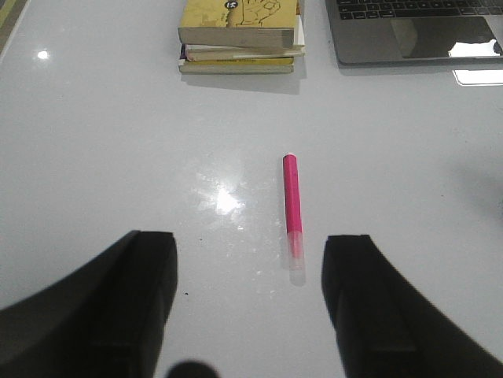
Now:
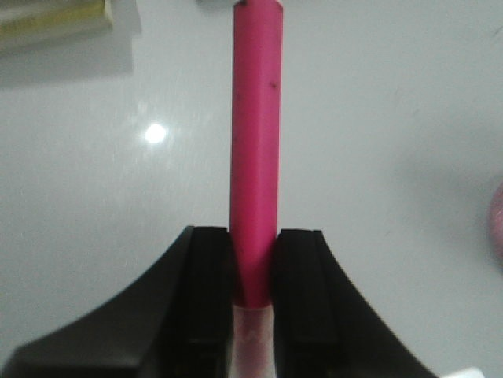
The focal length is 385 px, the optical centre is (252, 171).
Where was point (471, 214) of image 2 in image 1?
[491, 201]
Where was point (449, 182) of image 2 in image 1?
[480, 182]
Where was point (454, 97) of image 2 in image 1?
[489, 140]
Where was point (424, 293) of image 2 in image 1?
[455, 234]
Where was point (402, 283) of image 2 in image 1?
[442, 227]
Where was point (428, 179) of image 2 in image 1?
[467, 178]
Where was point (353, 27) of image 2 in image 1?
[430, 95]
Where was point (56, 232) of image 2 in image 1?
[248, 159]
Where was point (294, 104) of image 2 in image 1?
[389, 126]
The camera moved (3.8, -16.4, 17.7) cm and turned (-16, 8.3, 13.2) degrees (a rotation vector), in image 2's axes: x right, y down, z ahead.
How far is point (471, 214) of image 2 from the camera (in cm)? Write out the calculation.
Match in image 1: (491, 201)
Lens distortion: small
Corrected for the turn = (491, 201) rotated by (16, -8.3, -13.2) degrees = (415, 47)
Parallax in y = 47 − 214 = -167 px
Pixels from centre = 47 − 171 = -124 px
Depth = (focal length × move down − pixels from centre × move ahead) / parallax = (385 × (-16.4) − (-124) × 17.7) / (-167) = (-6314 − (-2194.8)) / (-167) = -4119.2 / (-167) = 24.7 cm
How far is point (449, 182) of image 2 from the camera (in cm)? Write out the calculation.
Match in image 1: (480, 182)
Lens distortion: small
Corrected for the turn = (480, 182) rotated by (16, -8.3, -13.2) degrees = (404, 30)
Parallax in y = 30 − 182 = -152 px
Pixels from centre = 30 − 171 = -141 px
Depth = (focal length × move down − pixels from centre × move ahead) / parallax = (385 × (-16.4) − (-141) × 17.7) / (-152) = (-6314 − (-2495.7)) / (-152) = -3818.3 / (-152) = 25.1 cm
